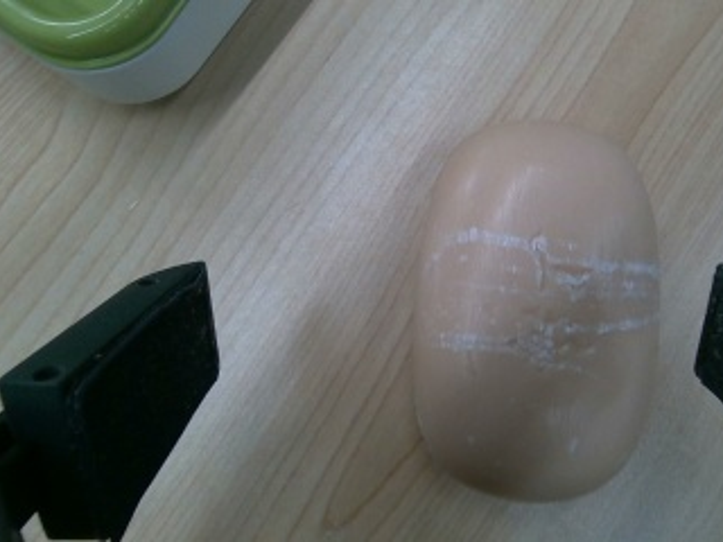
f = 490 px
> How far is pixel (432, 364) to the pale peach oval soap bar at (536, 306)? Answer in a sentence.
They're about 27 millimeters apart.
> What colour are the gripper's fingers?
The gripper's fingers are black.
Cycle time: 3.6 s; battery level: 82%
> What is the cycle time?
The cycle time is 3.6 s.
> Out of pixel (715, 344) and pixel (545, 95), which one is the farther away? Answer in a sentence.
Pixel (545, 95) is the more distant one.
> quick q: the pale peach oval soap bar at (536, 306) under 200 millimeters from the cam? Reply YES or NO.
YES
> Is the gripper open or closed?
It is open.
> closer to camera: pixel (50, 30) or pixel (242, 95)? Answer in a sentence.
Pretty sure it's pixel (50, 30).
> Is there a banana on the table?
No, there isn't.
